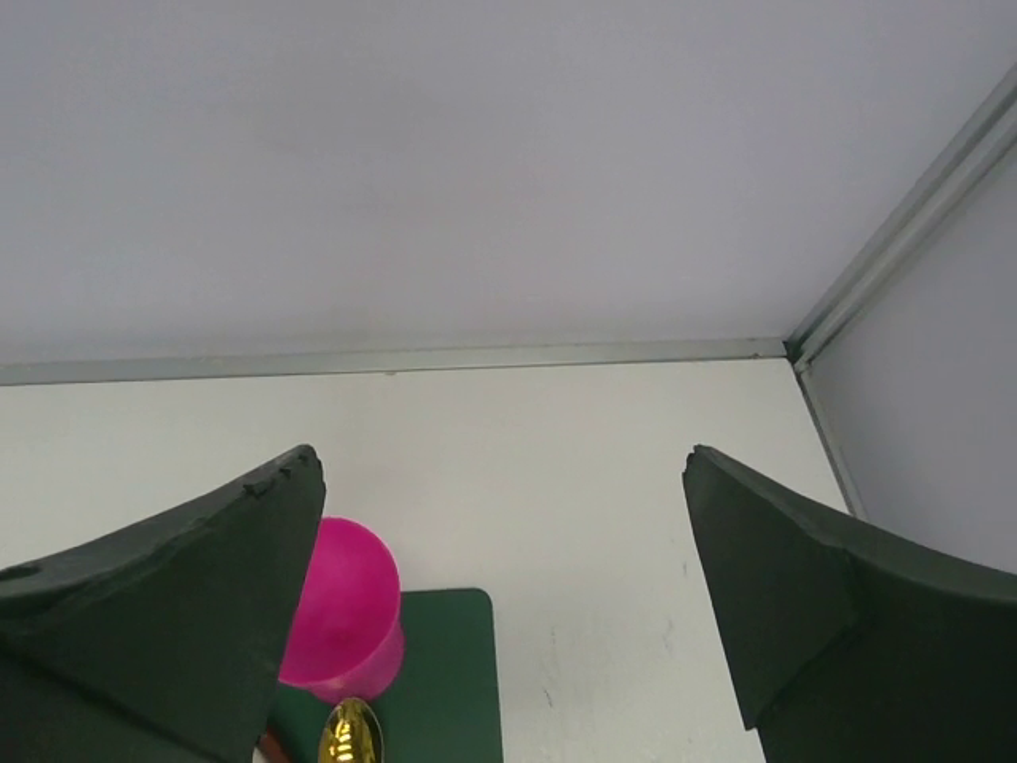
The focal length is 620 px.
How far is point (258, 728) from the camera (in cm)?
11.1
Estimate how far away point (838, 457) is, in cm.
60.3
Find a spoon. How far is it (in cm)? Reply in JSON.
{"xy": [351, 739], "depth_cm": 39.3}
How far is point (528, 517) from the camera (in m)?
0.519
